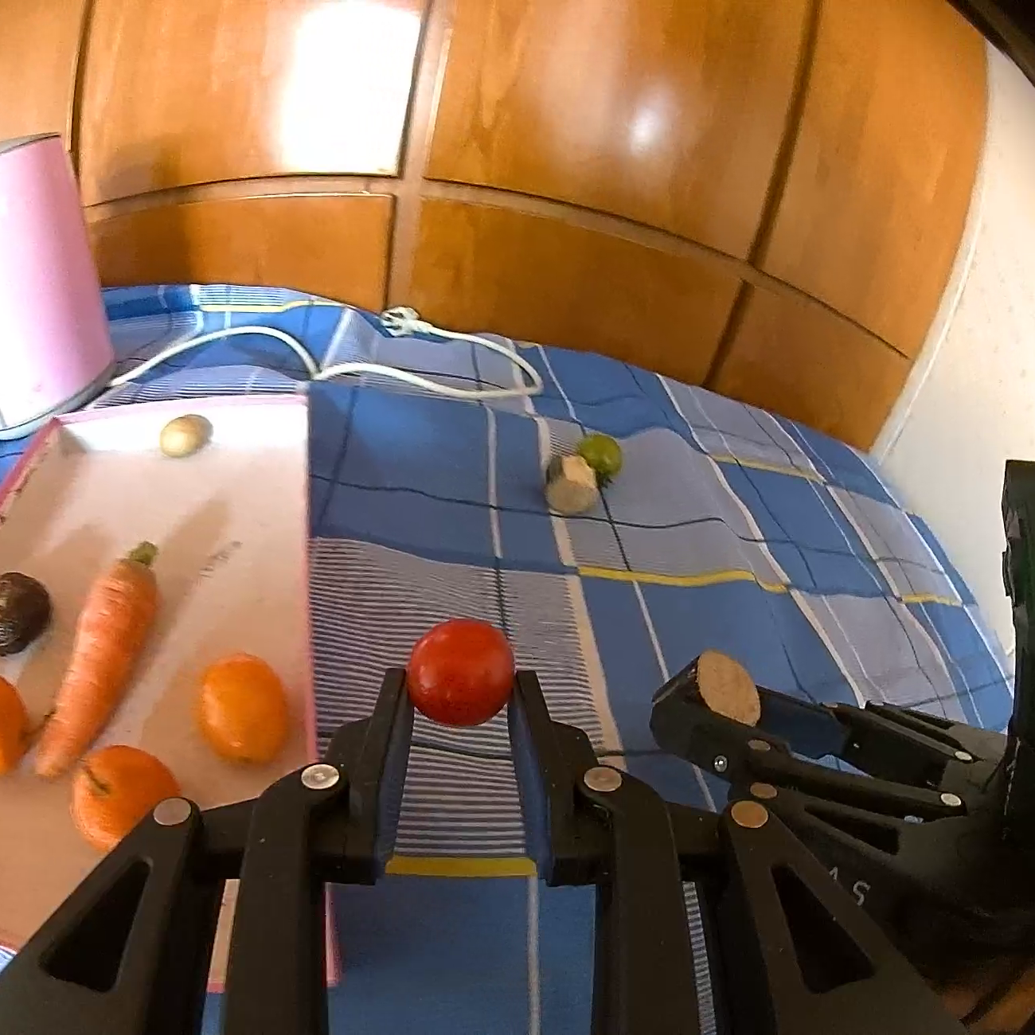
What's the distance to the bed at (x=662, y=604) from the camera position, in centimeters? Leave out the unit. 25.3
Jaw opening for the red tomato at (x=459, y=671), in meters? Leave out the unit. 0.025
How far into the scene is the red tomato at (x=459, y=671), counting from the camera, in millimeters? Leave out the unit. 107
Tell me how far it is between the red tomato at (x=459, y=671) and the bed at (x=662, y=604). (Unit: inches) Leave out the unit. 7.3
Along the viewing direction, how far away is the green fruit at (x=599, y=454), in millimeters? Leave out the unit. 314
